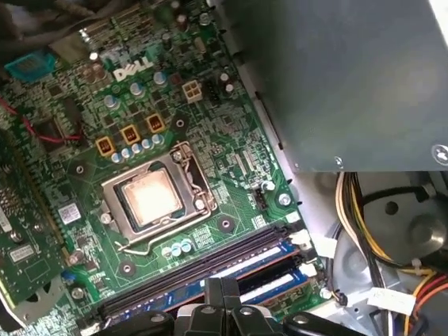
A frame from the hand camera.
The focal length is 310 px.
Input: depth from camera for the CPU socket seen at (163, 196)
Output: 209mm.
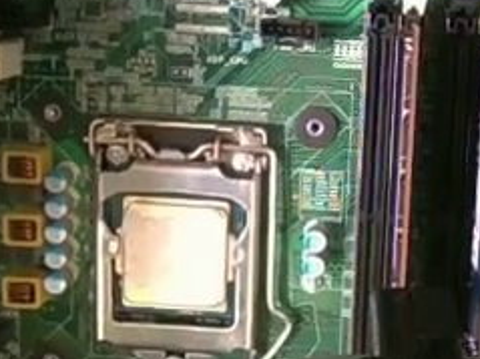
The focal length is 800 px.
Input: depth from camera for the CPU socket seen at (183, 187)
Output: 221mm.
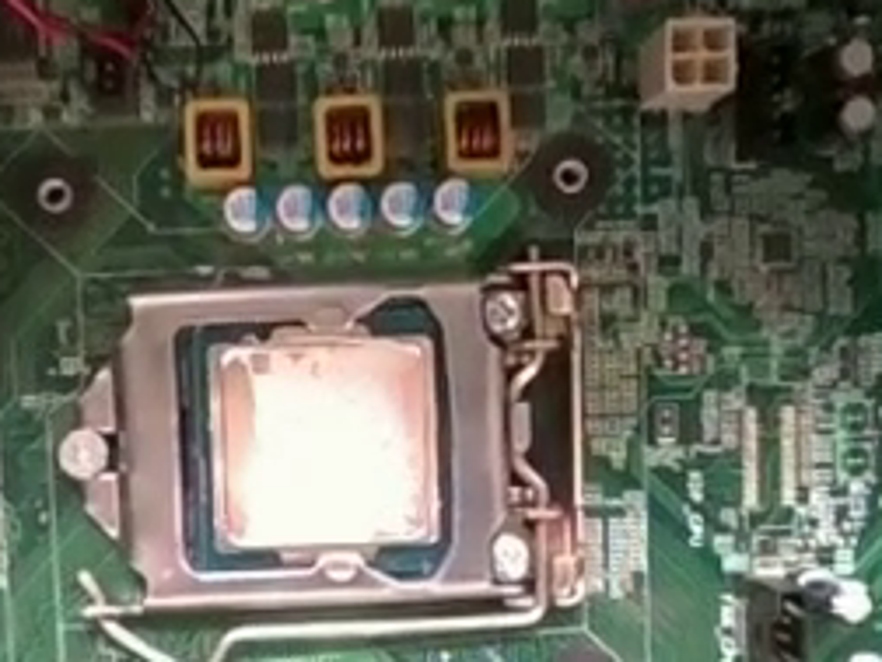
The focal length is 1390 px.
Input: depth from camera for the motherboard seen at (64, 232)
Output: 201mm.
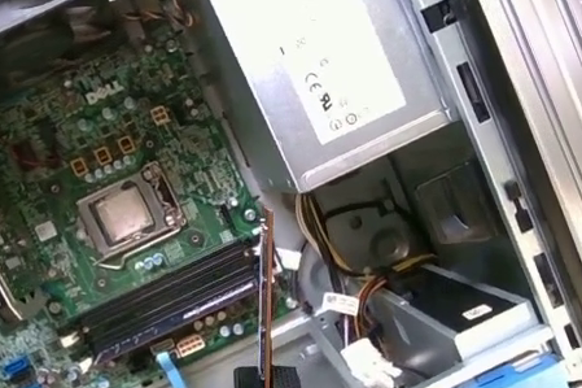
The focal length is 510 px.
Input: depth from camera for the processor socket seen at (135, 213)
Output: 365mm.
